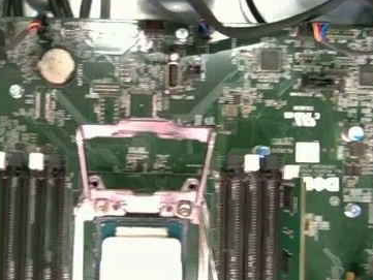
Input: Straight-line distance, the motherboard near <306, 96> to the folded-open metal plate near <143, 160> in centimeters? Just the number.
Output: 10
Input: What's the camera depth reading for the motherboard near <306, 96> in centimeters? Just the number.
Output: 25
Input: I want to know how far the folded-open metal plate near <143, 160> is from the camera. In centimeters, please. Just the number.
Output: 23
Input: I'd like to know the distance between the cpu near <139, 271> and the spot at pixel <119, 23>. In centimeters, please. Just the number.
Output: 14
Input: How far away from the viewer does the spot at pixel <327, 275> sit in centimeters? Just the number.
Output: 24
